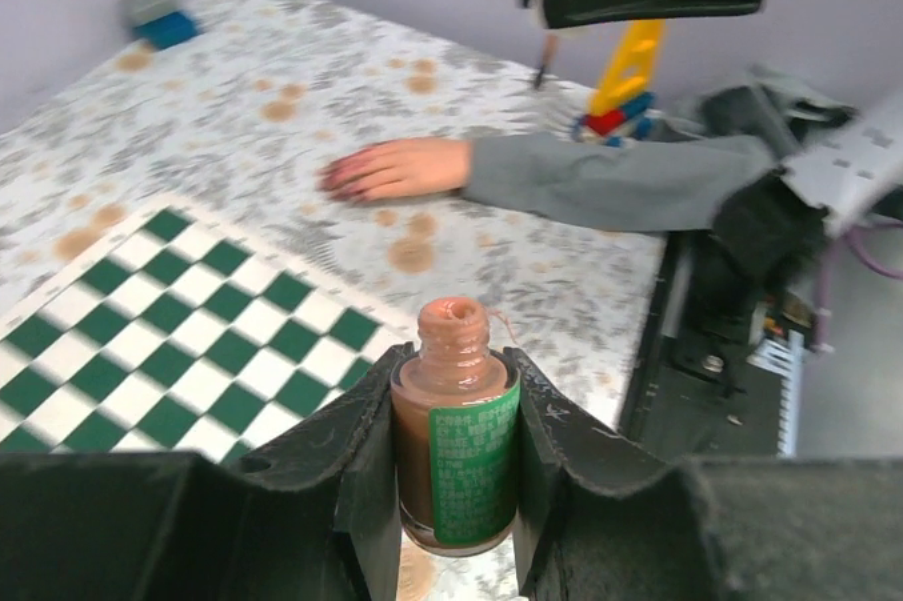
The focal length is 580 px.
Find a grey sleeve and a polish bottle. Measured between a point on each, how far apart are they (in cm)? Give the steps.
Grey sleeve: pixel (648, 187), depth ≈ 60.4 cm
Polish bottle: pixel (456, 380), depth ≈ 10.0 cm
Gap in the image plane ≈ 23.0 cm
Depth gap = 60.4 − 10.0 = 50.4 cm
Distance = √(gap in the image plane² + depth gap²) = √(23.0² + 50.4²) = 55.4 cm
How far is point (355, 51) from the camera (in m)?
0.763
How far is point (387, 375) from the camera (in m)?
0.120
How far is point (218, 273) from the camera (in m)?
0.535
